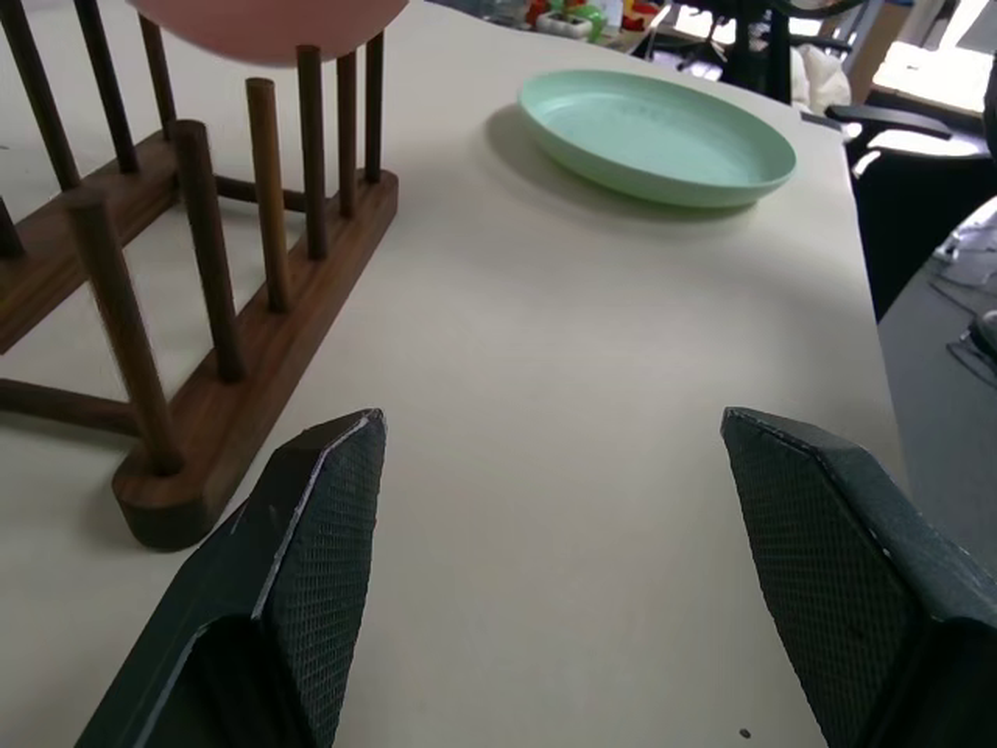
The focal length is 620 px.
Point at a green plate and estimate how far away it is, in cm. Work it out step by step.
Location: (651, 139)
Edge pixels: (521, 101), (786, 177)
Size in pixels = sqrt((786 - 521)**2 + (177 - 101)**2) = 276 px
Real size ~ 19.3 cm
Distance = focal length * real size / size in pixels = 620 * 19.3 / 276 = 43.4 cm
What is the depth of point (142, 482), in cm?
16.1
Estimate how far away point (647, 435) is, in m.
0.230
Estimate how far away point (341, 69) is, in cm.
24.8
